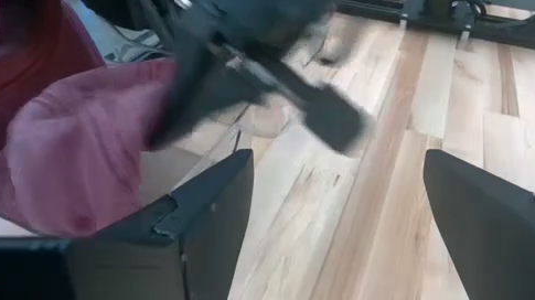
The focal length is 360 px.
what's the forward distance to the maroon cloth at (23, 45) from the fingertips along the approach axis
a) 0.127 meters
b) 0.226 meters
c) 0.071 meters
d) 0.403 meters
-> b
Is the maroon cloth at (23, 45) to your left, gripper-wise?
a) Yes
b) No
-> a
